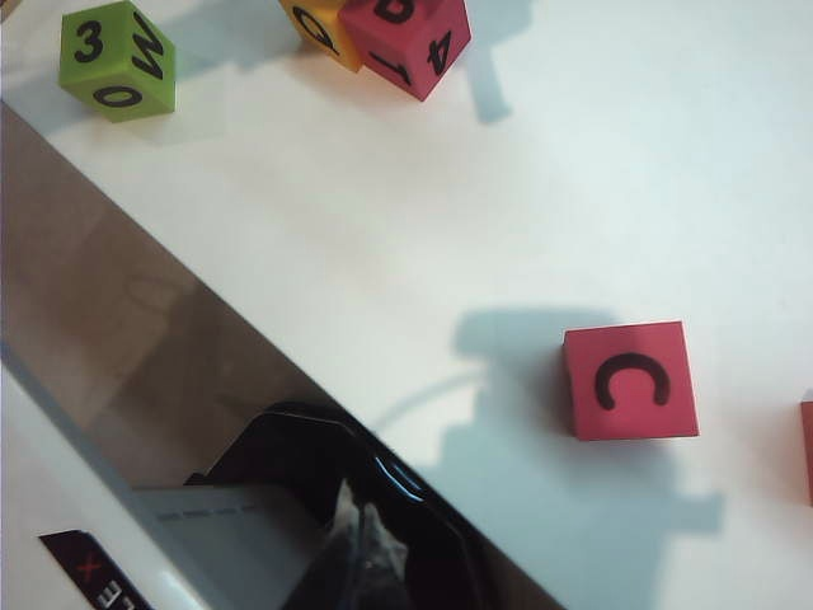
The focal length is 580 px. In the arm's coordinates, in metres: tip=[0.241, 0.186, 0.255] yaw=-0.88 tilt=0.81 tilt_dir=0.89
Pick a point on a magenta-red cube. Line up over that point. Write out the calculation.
Magenta-red cube: pixel (408, 41)
Going straight down, the gripper lands at: (488, 470)
Error right in the image ≈ -0.034 m
Error up in the image ≈ 0.227 m
Image right, in the arm's axes = (cos(yaw), sin(yaw)) = (cos(-0.88), sin(-0.88)) = (0.637, -0.771)
Image up, in the arm's axes = (-sin(yaw), cos(yaw)) = (0.771, 0.637)
Move = error right * image right + error up * image up = -0.034 * (0.637, -0.771) + 0.227 * (0.771, 0.637) = (0.153, 0.171) m
Goal = tip + move = (0.241, 0.186) + (0.153, 0.171) = (0.394, 0.357) m
Length of the move = sqrt(0.153^2 + 0.171^2) = 0.229 m
Lined up before the move (within 0.02 m)? 0.229 >= 0.02, so no
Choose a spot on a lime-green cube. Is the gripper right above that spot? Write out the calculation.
Lime-green cube: pixel (117, 57)
Going straight down, the gripper lands at: (488, 470)
Error right in the image ≈ -0.220 m
Error up in the image ≈ 0.243 m
Image right, in the arm's axes = (cos(yaw), sin(yaw)) = (cos(-0.88), sin(-0.88)) = (0.637, -0.771)
Image up, in the arm's axes = (-sin(yaw), cos(yaw)) = (0.771, 0.637)
Move = error right * image right + error up * image up = -0.220 * (0.637, -0.771) + 0.243 * (0.771, 0.637) = (0.047, 0.324) m
Goal = tip + move = (0.241, 0.186) + (0.047, 0.324) = (0.288, 0.510) m
Length of the move = sqrt(0.047^2 + 0.324^2) = 0.327 m
Lined up (within 0.02 m)? 0.327 >= 0.02, so no
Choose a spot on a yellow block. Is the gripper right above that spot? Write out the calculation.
Yellow block: pixel (332, 31)
Going straight down, the gripper lands at: (488, 470)
Error right in the image ≈ -0.083 m
Error up in the image ≈ 0.248 m
Image right, in the arm's axes = (cos(yaw), sin(yaw)) = (cos(-0.88), sin(-0.88)) = (0.637, -0.771)
Image up, in the arm's axes = (-sin(yaw), cos(yaw)) = (0.771, 0.637)
Move = error right * image right + error up * image up = -0.083 * (0.637, -0.771) + 0.248 * (0.771, 0.637) = (0.138, 0.222) m
Goal = tip + move = (0.241, 0.186) + (0.138, 0.222) = (0.379, 0.408) m
Length of the move = sqrt(0.138^2 + 0.222^2) = 0.261 m
Lined up (within 0.02 m)? 0.261 >= 0.02, so no
